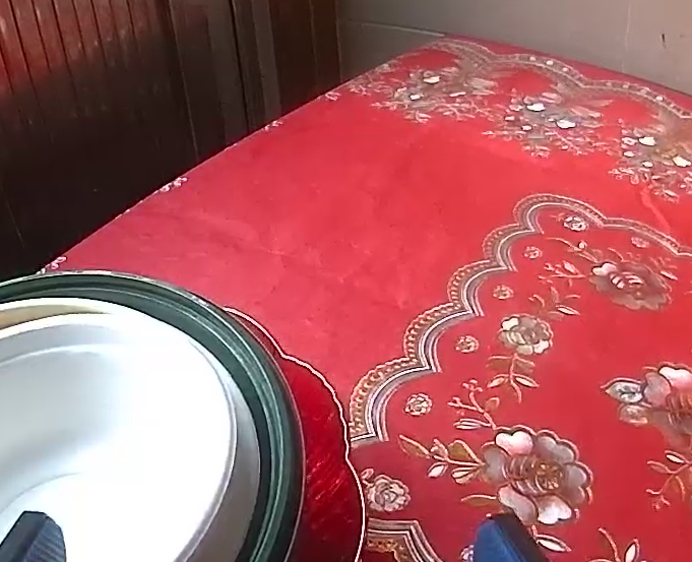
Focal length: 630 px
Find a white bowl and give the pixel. (x=93, y=456)
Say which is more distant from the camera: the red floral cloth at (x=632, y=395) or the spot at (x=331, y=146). The spot at (x=331, y=146)
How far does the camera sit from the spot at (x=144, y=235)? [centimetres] 37.7 centimetres
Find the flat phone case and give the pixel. Flat phone case not visible
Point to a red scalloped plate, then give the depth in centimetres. (x=327, y=477), 17.6 centimetres
